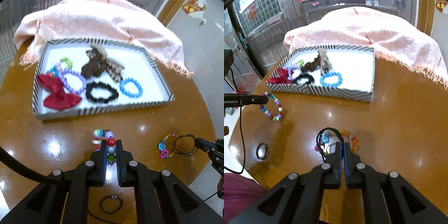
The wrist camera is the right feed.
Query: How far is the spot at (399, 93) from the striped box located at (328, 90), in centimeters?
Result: 18.2 cm.
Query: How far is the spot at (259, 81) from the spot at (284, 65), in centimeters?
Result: 129.9 cm.
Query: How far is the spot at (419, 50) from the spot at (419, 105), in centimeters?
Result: 22.0 cm.
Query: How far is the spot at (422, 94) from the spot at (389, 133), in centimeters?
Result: 17.3 cm.
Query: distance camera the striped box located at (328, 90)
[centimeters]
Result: 23.8 cm.
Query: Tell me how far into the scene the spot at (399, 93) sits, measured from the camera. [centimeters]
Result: 23.8 cm.
